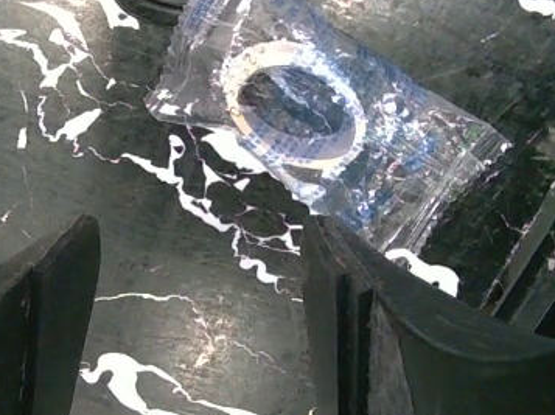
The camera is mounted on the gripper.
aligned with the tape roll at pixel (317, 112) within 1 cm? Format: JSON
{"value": false}
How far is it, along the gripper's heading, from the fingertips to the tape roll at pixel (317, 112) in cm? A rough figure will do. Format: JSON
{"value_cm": 3}
